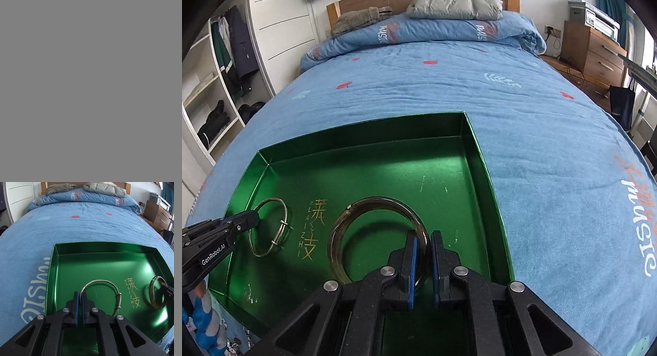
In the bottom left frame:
the blue bedspread at [68, 226] vs the green tray at [60, 267] farther: The blue bedspread
the point at [25, 314] vs the point at [100, 215] nearer: The point at [25, 314]
the point at [71, 283] camera range: 140 millimeters
